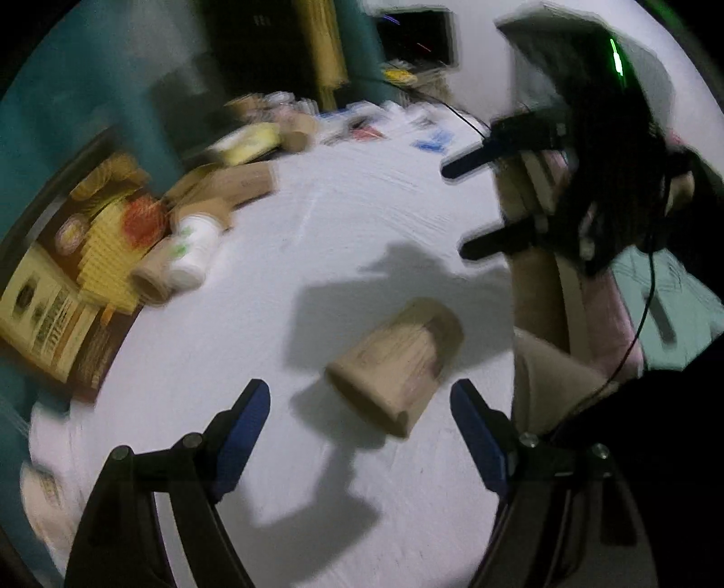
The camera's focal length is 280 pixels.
Checking: how far is the white tablecloth at 362,226 from my camera right now (cm)? Use a full sentence.
The white tablecloth at 362,226 lies at roughly 32.9 centimeters from the camera.

Checking: how far is the brown paper cup at 398,367 from my camera right now (cm)? Use a full sentence.
The brown paper cup at 398,367 lies at roughly 15.8 centimeters from the camera.

Checking: how far is the spot at pixel 322,111 from my camera right now (cm)? Use a full sentence.
The spot at pixel 322,111 lies at roughly 88.2 centimeters from the camera.

Checking: how far is the spot at pixel 226,120 from my camera right now (cm)? Use a full sentence.
The spot at pixel 226,120 lies at roughly 95.1 centimeters from the camera.

Checking: how far is the spot at pixel 465,163 from my camera right now (cm)? Use a full sentence.
The spot at pixel 465,163 lies at roughly 18.4 centimeters from the camera.

Checking: how far is the spot at pixel 506,443 from my camera right now (cm)? Use a full sentence.
The spot at pixel 506,443 lies at roughly 7.1 centimeters from the camera.

Depth reading at the spot at pixel 409,518 (cm)? Use a full sentence.
The depth of the spot at pixel 409,518 is 15.4 centimeters.

